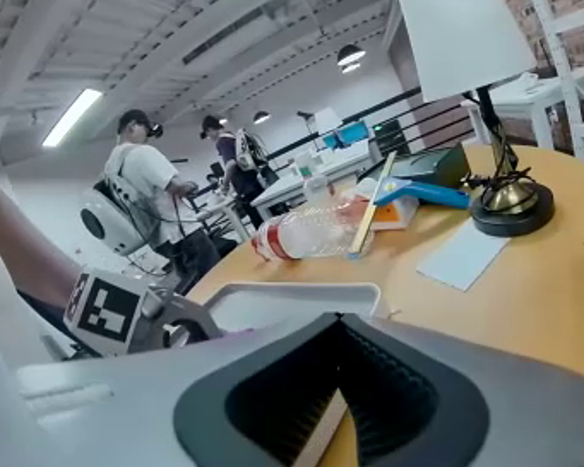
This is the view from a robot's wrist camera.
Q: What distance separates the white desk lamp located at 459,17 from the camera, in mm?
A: I'd estimate 178 mm.
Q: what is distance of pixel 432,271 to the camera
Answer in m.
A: Its depth is about 0.319 m.
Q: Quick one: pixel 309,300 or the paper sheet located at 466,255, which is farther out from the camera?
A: It's pixel 309,300.
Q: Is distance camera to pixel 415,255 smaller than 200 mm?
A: No
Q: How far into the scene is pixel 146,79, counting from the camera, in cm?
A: It's 276.3 cm away.
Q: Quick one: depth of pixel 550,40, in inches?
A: Close to 18.6 in.
